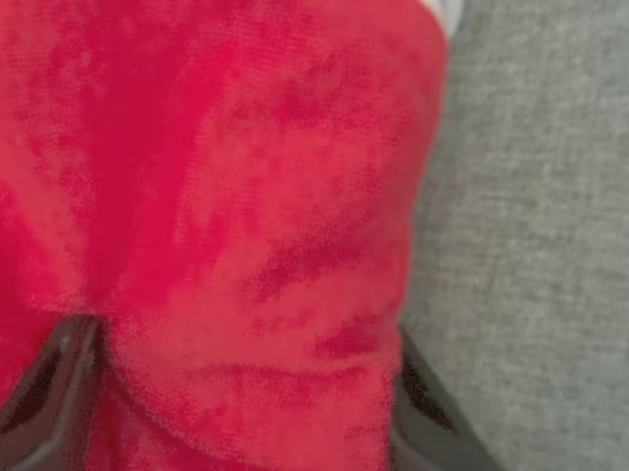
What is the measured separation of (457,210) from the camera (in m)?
0.096

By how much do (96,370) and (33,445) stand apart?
19 millimetres

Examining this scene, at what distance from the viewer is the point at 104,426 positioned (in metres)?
0.098

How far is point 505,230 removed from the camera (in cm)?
9.4

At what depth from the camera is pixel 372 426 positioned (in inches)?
3.41

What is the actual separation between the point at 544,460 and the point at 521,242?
2.6cm

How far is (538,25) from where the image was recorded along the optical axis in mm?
99

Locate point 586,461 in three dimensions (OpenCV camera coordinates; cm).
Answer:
(3.1, 2.7, 8.8)

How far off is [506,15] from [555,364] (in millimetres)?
46

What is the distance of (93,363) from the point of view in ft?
0.321

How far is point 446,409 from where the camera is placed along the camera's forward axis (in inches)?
3.47

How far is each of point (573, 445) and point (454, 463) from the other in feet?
0.055

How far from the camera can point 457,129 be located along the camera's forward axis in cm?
9.8

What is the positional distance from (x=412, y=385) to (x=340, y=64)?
0.130ft

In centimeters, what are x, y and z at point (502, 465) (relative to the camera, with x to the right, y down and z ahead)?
(2.2, 2.8, 8.9)

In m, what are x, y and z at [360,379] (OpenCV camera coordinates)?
(0.006, 0.018, 0.088)

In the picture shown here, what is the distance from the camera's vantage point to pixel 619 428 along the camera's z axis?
88 mm
